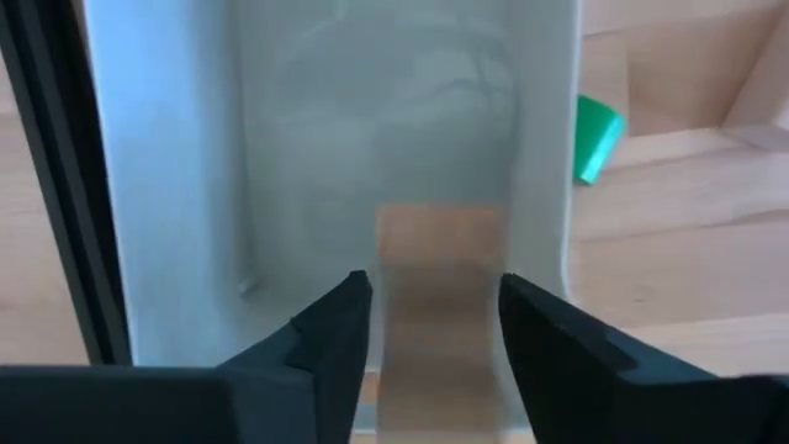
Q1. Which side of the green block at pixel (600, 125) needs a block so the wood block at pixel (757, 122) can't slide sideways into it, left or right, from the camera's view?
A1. right

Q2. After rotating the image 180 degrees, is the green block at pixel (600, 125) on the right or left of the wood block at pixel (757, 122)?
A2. right

